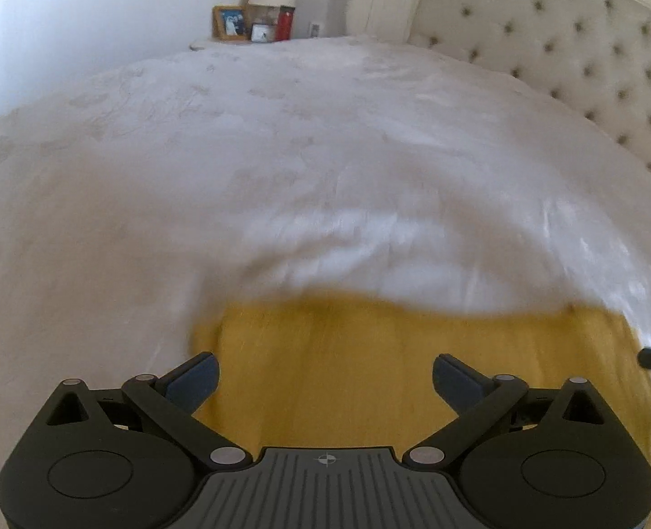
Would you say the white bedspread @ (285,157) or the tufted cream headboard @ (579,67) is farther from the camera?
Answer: The tufted cream headboard is the farther one.
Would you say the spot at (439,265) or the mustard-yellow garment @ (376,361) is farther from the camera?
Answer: The spot at (439,265) is the farther one.
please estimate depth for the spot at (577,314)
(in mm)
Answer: 262 millimeters, roughly.
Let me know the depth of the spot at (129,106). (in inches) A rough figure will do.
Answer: About 14 inches.
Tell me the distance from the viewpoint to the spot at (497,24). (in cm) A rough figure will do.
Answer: About 84 centimeters from the camera.
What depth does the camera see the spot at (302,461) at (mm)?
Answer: About 59 millimeters from the camera.
